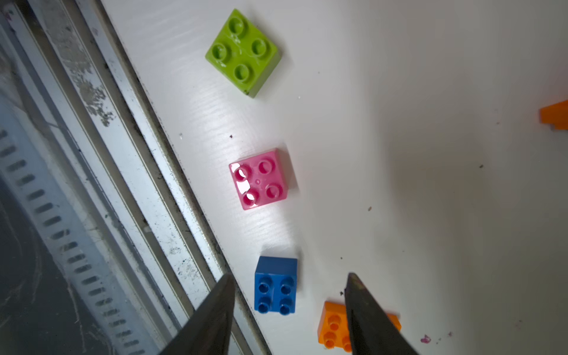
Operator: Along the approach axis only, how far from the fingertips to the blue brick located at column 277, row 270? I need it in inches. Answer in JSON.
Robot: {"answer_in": 1.7}
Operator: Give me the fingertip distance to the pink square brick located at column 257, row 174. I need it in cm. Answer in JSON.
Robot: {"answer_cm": 6.8}
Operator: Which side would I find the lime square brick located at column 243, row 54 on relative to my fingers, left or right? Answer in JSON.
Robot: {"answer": "left"}
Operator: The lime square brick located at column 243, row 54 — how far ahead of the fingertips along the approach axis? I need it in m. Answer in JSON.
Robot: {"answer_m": 0.078}
